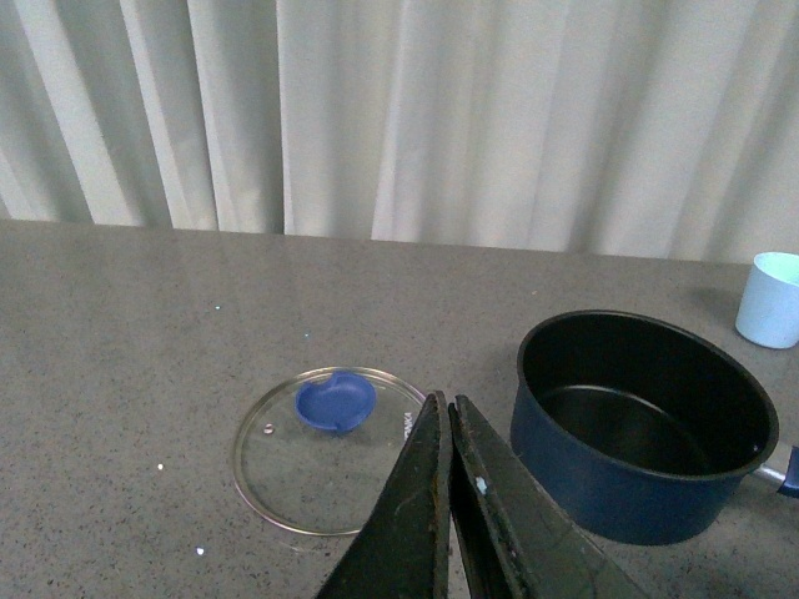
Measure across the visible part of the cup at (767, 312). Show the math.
Actual size ≈ 9.8 cm
Endpoints: (767, 252), (767, 346)
Apparent size = 346 - 252 = 94 px
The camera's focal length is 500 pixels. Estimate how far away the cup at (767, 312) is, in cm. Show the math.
Depth = focal length * actual size / apparent size = 500 * 9.8 / 94 = 52.1 cm
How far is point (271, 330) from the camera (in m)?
0.533
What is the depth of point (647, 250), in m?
0.682
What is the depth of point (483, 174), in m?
0.649
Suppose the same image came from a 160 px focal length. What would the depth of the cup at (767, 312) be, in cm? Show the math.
Depth = focal length * actual size / apparent size = 160 * 9.8 / 94 = 16.7 cm
